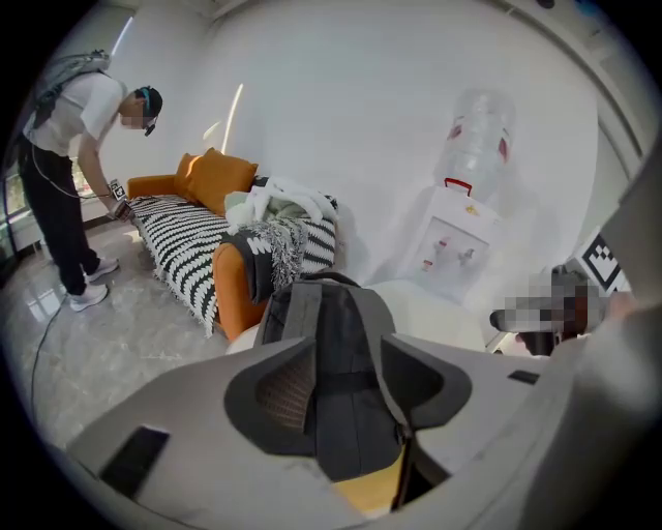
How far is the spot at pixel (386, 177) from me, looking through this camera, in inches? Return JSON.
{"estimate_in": 27.8}

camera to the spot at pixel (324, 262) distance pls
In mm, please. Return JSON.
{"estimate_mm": 660}

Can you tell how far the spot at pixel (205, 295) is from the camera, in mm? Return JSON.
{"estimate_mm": 369}

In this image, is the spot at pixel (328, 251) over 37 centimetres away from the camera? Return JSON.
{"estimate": true}

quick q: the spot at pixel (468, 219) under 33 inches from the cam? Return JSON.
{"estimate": true}

